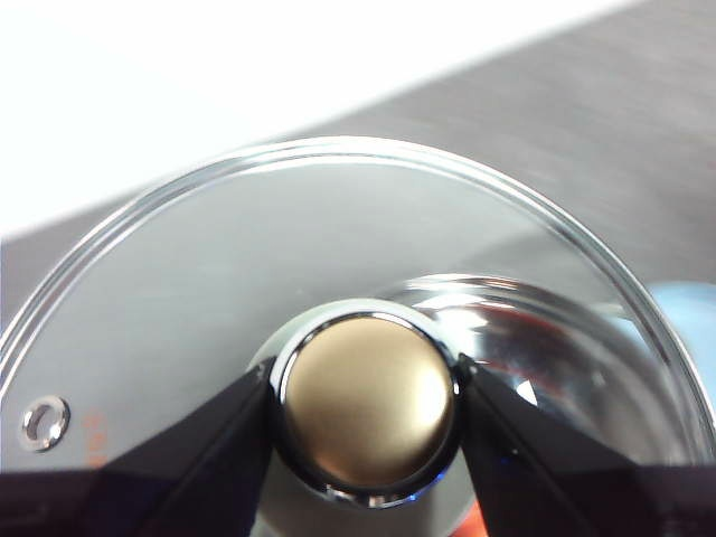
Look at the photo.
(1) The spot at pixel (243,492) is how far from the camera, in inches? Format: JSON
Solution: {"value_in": 3.9}
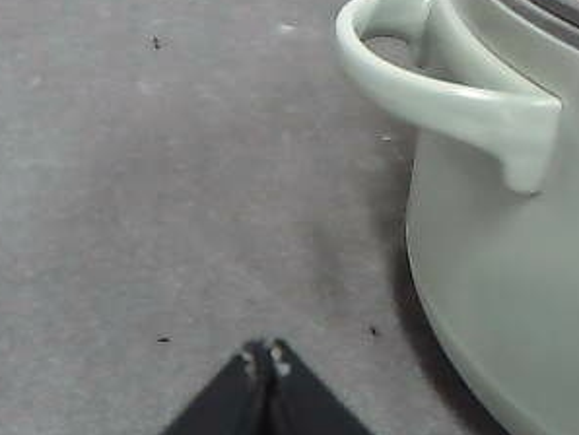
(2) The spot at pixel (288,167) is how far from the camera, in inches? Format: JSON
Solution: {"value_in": 15.7}
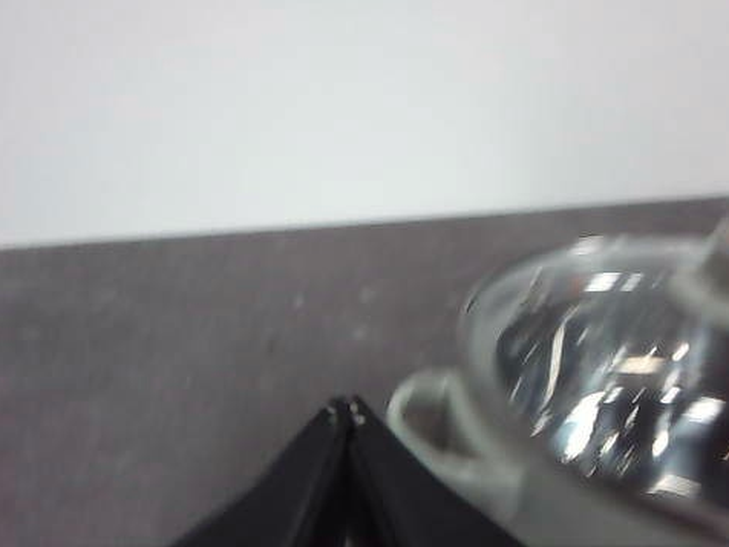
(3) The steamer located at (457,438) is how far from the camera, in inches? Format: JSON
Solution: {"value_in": 11.8}
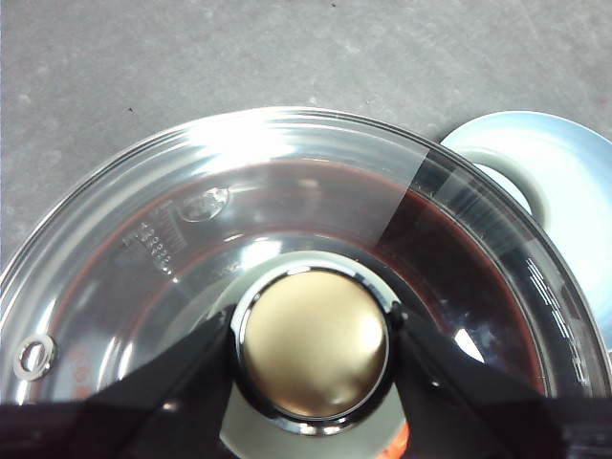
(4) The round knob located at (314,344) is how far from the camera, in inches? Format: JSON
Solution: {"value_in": 4.2}
